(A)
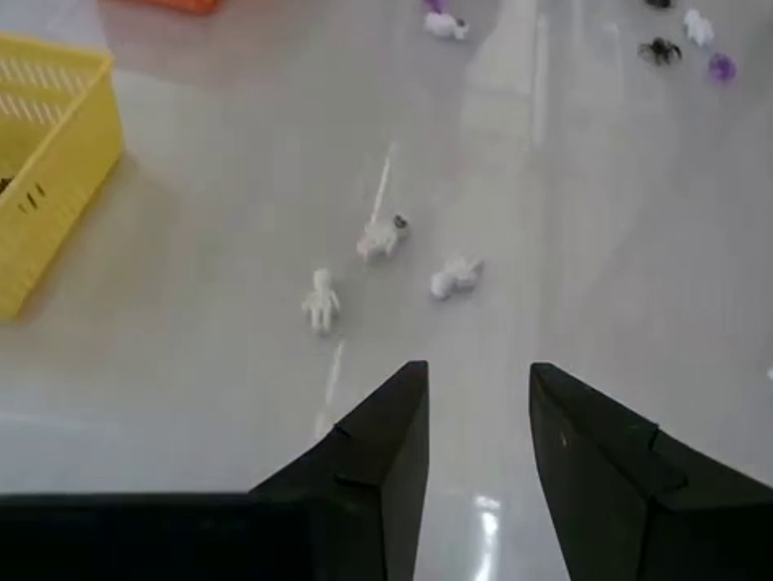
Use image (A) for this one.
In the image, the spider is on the right.
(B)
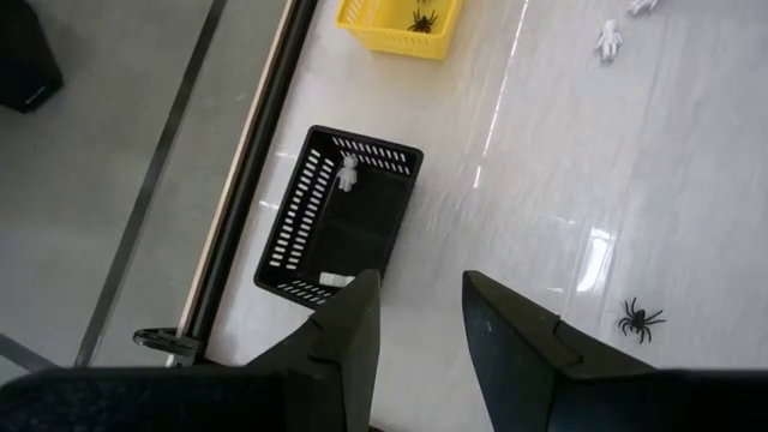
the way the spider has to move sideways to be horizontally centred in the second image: left.
